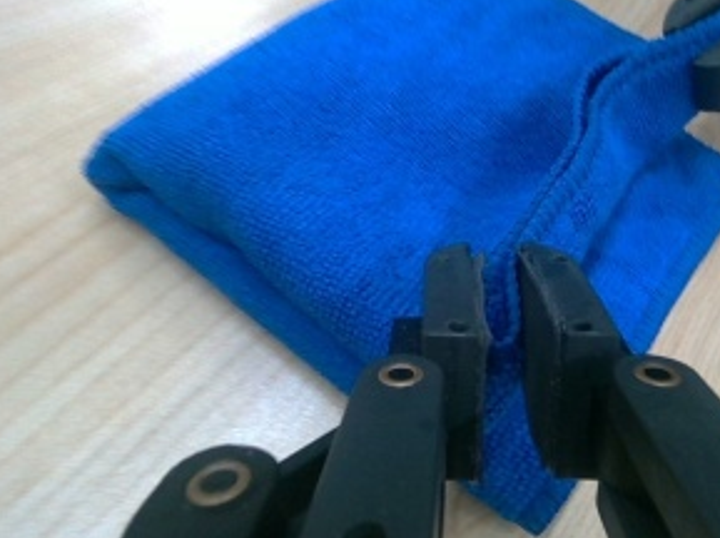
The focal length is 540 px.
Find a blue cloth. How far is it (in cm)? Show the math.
Position in the image: (447, 115)
Endpoints: (302, 14), (671, 304)
Size in pixels = sqrt((671 - 302)^2 + (304 - 14)^2) = 469 px
Physical size: about 14.1 cm
Distance from the camera = focal length * physical size / size in pixels = 540 * 14.1 / 469 = 16.2 cm
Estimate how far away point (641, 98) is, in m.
0.15
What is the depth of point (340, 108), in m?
0.15
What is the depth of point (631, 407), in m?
0.06
